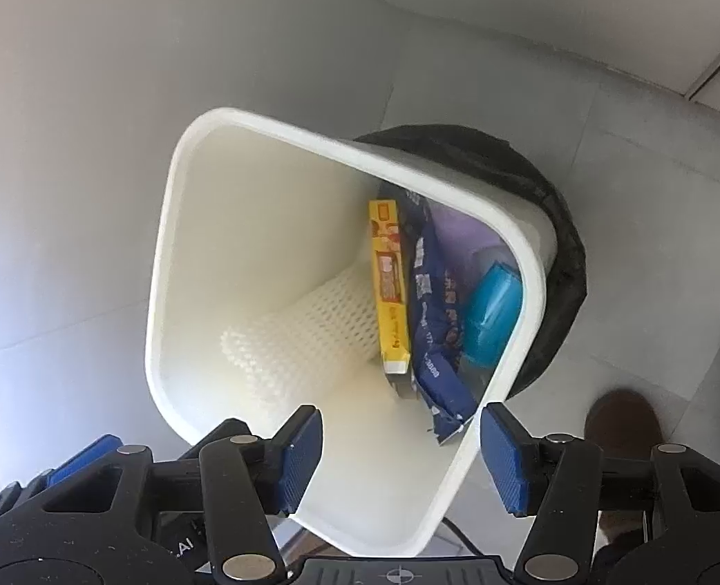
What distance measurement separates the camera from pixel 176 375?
33.8cm

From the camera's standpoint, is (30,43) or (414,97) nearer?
(30,43)

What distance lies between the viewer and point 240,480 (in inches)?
3.17

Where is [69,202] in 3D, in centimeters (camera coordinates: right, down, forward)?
(-22.7, -6.9, 35.8)

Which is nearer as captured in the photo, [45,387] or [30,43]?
[30,43]

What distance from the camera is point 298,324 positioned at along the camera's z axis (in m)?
0.413

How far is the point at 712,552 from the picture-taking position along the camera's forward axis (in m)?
0.050

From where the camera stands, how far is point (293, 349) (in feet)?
1.303

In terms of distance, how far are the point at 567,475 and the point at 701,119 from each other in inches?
25.53

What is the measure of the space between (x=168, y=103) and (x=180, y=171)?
150mm

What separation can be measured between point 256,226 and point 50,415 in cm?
27.7

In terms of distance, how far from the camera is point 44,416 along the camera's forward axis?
413 millimetres

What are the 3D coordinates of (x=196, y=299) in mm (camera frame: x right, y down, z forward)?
(-110, 4, 341)

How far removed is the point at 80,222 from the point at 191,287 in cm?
13.3

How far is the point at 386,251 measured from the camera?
0.388 metres

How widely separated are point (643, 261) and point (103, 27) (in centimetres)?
64.2

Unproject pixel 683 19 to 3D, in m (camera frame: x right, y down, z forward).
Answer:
(0.226, -0.198, 0.283)

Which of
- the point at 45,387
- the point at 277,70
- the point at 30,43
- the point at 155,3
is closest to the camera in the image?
the point at 30,43

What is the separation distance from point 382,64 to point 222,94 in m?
0.302

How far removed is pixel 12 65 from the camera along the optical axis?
0.862 feet

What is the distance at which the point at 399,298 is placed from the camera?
1.276 feet

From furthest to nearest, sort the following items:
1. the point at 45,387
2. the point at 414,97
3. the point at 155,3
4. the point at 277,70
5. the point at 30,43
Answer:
the point at 414,97 → the point at 277,70 → the point at 45,387 → the point at 155,3 → the point at 30,43

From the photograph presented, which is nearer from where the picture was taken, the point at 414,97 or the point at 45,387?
the point at 45,387
